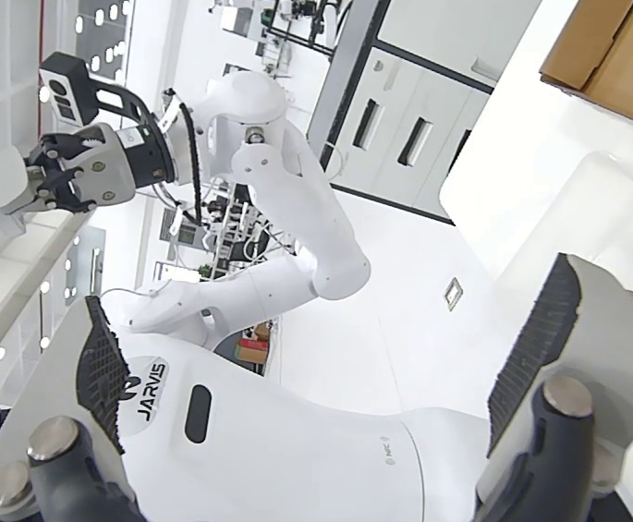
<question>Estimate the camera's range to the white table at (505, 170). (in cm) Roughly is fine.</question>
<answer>76 centimetres</answer>
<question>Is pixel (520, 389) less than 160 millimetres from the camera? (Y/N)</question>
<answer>Y</answer>
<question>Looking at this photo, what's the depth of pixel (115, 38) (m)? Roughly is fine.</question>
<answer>5.32 metres</answer>
